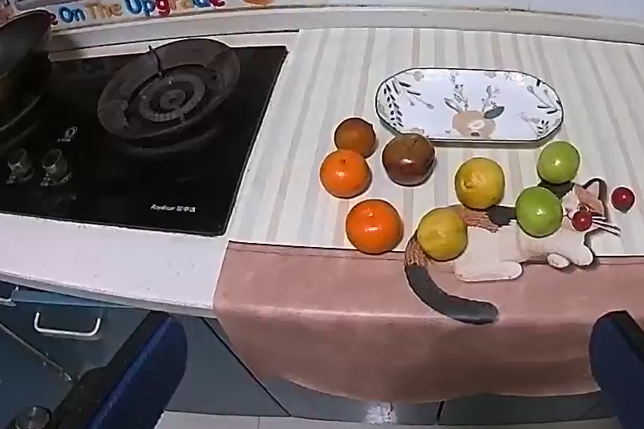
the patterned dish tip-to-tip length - 11.0 inches
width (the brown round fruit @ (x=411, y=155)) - 2.6 inches
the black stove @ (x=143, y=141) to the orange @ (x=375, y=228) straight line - 15.7 inches
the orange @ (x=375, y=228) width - 2.6 inches
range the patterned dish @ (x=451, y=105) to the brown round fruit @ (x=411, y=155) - 6.5 inches
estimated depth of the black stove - 27.1 inches
